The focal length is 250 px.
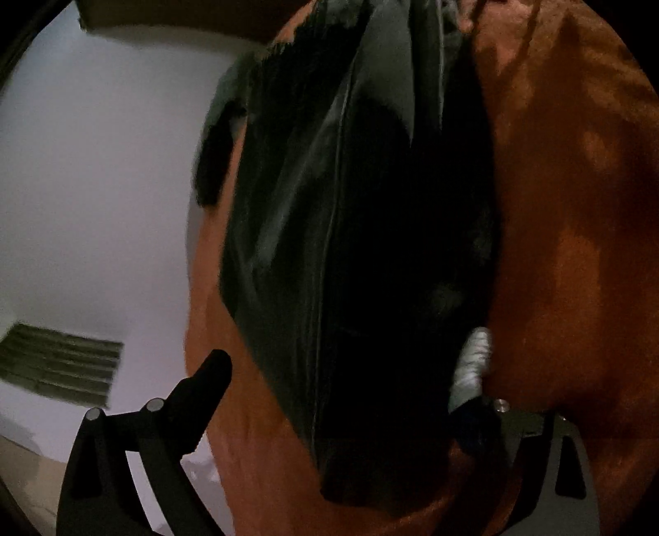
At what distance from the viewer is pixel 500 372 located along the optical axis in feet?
0.337

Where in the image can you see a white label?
[473, 363]

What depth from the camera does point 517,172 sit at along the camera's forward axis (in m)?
0.097

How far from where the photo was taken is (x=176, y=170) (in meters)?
0.905

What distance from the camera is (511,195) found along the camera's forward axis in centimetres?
10.1

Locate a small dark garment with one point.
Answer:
(214,161)

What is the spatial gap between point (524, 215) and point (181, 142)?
4.079 ft

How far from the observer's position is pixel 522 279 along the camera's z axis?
0.098 meters

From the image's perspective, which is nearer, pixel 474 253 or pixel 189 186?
pixel 474 253

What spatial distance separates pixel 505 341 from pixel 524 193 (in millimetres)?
77

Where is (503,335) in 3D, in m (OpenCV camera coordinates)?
(0.090, 0.029, 0.105)

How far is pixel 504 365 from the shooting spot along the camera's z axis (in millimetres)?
101

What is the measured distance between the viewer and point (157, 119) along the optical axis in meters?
0.798

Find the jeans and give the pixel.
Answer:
(363, 256)

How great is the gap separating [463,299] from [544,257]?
0.160 feet

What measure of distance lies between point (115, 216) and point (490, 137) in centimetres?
128.3

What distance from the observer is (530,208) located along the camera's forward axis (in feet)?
0.305

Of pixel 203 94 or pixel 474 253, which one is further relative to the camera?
pixel 203 94

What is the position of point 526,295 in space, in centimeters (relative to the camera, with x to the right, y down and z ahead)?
(9.7, 0.8, 9.5)

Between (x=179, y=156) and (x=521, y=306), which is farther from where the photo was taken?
(x=179, y=156)

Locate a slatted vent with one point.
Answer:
(61, 363)
